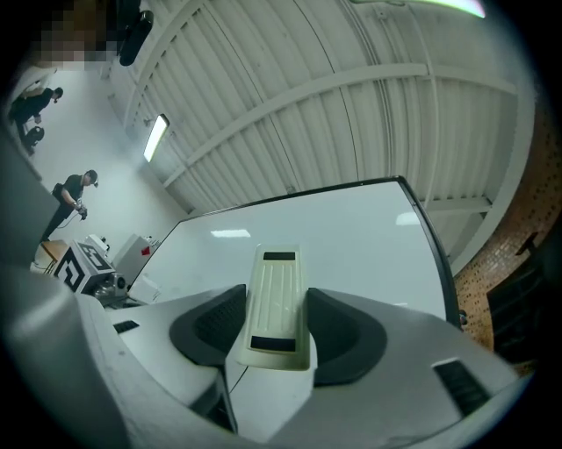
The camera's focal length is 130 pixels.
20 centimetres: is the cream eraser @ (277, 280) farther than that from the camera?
no

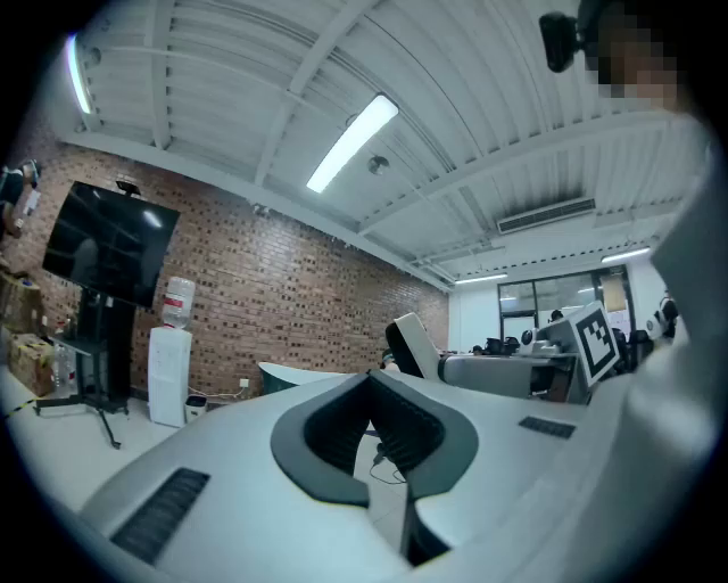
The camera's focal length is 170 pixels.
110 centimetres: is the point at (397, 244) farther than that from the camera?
yes

